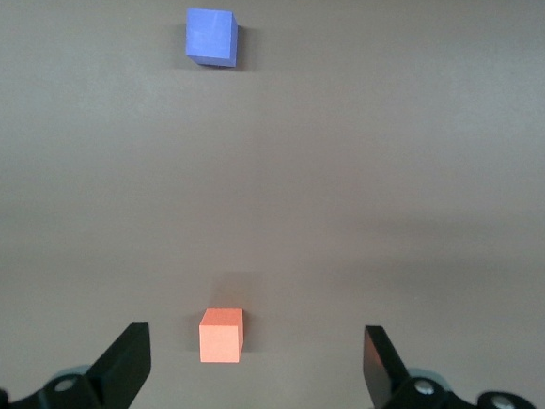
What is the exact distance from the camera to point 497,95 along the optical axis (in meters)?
0.540

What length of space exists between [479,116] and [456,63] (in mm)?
89

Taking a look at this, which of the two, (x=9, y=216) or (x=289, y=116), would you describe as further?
(x=9, y=216)

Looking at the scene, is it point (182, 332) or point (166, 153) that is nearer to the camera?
point (166, 153)

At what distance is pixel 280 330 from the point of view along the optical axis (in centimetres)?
62.6

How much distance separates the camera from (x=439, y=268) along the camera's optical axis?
597 millimetres

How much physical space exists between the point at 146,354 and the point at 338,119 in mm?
471

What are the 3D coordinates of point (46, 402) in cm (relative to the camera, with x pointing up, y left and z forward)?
(-5.6, 6.4, 10.4)

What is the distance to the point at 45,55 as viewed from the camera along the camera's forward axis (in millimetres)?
546

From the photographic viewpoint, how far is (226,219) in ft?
1.936

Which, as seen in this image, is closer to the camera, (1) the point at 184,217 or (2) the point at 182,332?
(1) the point at 184,217

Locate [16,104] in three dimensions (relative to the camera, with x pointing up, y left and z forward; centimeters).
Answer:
(15.3, 39.1, 56.2)

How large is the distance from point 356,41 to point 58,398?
0.552 meters

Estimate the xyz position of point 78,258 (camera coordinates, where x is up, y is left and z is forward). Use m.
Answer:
(-0.088, 0.320, 0.609)

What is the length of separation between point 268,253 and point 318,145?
0.631 feet

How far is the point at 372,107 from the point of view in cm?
54.9

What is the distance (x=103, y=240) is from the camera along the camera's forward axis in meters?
0.602

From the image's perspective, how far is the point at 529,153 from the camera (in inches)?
21.90

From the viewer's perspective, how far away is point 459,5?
517 millimetres

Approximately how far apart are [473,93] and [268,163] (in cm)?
33.2

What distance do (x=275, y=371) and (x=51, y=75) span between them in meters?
0.603
